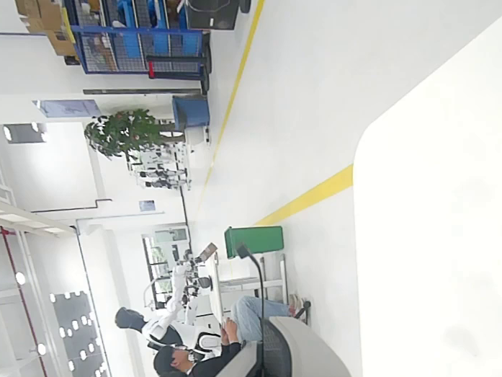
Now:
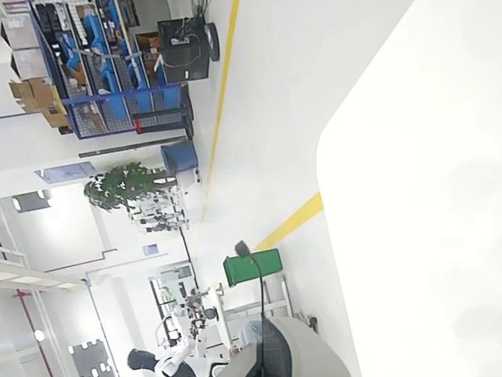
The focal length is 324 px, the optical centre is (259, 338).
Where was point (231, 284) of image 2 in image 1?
[230, 255]
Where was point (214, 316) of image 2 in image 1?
[208, 285]
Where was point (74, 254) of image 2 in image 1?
[65, 197]
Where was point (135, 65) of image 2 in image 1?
[156, 1]
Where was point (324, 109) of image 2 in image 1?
[352, 90]
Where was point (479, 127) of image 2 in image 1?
out of view
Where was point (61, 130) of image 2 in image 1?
[67, 59]
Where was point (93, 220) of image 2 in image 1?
[90, 165]
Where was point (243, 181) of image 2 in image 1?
[255, 150]
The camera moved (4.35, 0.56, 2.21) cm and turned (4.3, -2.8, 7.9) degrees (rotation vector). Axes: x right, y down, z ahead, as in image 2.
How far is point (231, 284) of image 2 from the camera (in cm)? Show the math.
Same point in image 1: (230, 255)
Lens distortion: small
Without the rotation = (230, 255) rotated by (-4.3, 2.8, -7.9) degrees = (237, 284)
Parallax in x = 237 − 231 = 6 px, too small to triangulate
Depth ≈ 259.2 cm
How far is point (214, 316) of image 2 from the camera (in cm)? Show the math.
Same point in image 1: (208, 285)
Lens distortion: small
Without the rotation = (208, 285) rotated by (-4.3, 2.8, -7.9) degrees = (219, 316)
Parallax in x = 219 − 214 = 5 px, too small to triangulate
Depth ≈ 305.9 cm
